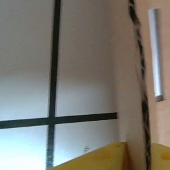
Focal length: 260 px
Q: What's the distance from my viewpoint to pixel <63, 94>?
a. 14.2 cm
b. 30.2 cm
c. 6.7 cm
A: a
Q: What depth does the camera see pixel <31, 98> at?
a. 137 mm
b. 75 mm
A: a
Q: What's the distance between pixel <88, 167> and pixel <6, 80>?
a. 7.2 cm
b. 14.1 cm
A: a
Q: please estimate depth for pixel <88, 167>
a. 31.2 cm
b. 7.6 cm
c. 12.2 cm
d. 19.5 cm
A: b
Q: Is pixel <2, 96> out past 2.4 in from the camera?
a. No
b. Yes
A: b
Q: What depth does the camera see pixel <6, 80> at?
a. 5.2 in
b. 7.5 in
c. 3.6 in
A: a
